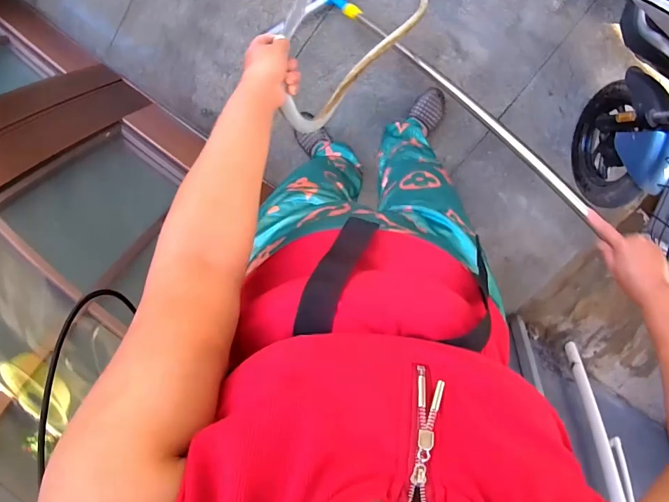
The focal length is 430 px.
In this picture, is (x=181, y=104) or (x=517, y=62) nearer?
(x=517, y=62)

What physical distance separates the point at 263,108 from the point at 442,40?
87.4cm

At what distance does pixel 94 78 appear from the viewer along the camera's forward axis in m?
1.15

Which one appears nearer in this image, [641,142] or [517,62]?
[641,142]

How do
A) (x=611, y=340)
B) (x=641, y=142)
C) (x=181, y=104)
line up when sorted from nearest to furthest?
(x=641, y=142), (x=181, y=104), (x=611, y=340)

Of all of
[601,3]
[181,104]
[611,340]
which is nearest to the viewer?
[601,3]

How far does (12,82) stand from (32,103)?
0.357 feet

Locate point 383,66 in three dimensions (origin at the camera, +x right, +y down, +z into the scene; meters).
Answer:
(0.135, -0.511, 1.120)

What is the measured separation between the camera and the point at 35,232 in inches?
52.40

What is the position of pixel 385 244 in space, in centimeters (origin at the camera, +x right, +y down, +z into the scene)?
(5.1, -0.7, 42.8)

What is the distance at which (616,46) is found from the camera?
103.4 cm

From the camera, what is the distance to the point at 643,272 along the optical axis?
450mm

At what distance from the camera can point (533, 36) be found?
3.480ft

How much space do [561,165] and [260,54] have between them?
1121mm

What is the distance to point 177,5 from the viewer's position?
45.41 inches

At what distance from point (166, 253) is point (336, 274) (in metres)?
0.14

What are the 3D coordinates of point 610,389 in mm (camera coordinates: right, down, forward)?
(1341, 735, 1742)

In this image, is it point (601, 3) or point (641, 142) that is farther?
point (601, 3)

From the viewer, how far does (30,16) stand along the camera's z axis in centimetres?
123.4

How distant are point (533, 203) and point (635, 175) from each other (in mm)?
507

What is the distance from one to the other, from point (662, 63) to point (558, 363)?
1241mm

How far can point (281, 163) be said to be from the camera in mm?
1292

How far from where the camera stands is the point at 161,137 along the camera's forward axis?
1.23m
